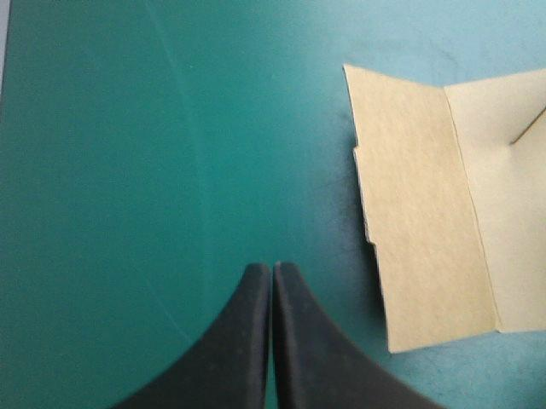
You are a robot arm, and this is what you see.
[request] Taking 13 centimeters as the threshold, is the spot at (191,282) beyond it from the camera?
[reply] Yes
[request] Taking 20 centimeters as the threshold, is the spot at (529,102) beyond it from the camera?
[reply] Yes
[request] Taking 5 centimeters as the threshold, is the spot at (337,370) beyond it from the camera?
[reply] Yes
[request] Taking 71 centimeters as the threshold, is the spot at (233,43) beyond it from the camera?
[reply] No
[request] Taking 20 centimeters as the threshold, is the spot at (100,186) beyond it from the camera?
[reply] Yes
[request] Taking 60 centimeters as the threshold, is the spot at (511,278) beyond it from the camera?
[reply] No
